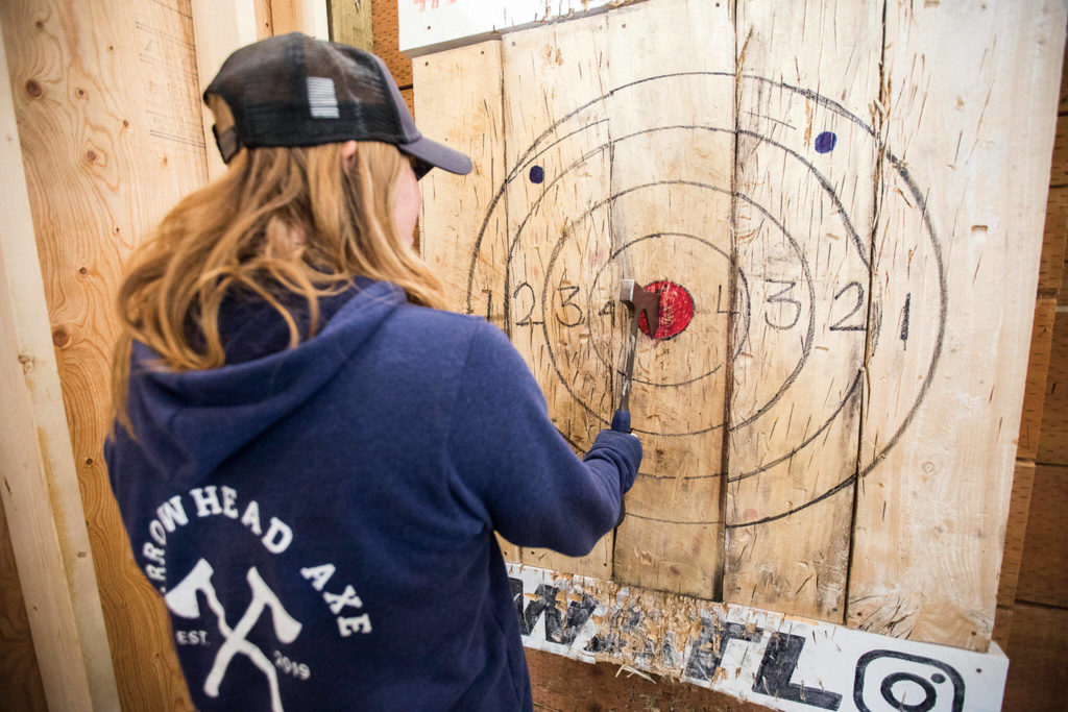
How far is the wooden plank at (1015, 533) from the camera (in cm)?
89.6
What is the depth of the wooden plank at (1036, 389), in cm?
87.0
